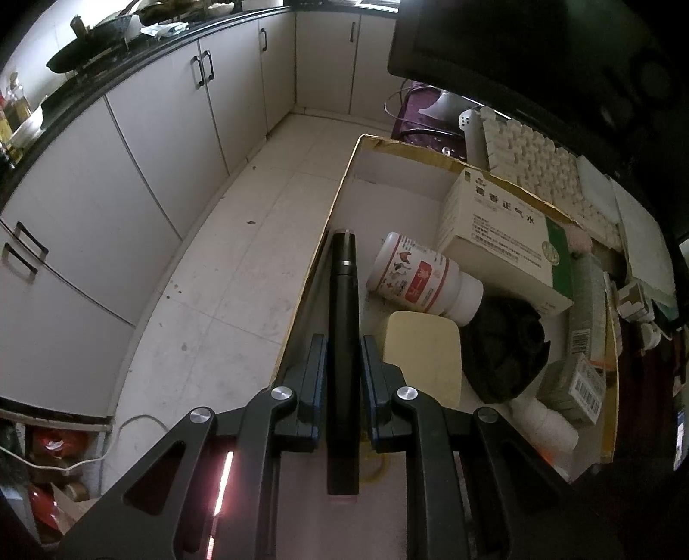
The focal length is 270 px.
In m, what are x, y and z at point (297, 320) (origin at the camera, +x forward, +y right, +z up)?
(0.110, -0.019, -0.016)

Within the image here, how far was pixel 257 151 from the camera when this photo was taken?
1190mm

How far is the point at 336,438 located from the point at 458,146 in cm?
27.2

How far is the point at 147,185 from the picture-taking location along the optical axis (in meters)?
0.609

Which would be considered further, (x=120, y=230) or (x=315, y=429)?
(x=120, y=230)

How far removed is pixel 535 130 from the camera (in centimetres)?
21.7

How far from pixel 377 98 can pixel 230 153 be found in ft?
2.771

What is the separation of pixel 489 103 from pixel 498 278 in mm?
227

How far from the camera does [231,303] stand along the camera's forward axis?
2.814 ft

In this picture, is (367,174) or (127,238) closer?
(367,174)

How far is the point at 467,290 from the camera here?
12.5 centimetres

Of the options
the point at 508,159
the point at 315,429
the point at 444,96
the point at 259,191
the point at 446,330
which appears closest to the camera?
the point at 315,429

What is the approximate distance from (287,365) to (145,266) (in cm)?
88.2

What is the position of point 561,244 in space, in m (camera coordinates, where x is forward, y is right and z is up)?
(0.140, 0.157, 0.027)

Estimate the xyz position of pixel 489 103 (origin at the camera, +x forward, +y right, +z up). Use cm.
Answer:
(21.3, 16.5, 20.1)

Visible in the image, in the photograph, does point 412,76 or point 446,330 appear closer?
point 446,330

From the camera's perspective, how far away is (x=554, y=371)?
128 mm

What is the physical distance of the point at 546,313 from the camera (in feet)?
0.441

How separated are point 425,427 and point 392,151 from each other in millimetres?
167

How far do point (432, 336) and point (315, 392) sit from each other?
6.6cm

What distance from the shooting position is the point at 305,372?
0.307 ft

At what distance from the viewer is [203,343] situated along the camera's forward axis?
30.93 inches

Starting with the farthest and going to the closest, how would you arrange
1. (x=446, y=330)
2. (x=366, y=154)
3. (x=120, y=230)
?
1. (x=120, y=230)
2. (x=366, y=154)
3. (x=446, y=330)
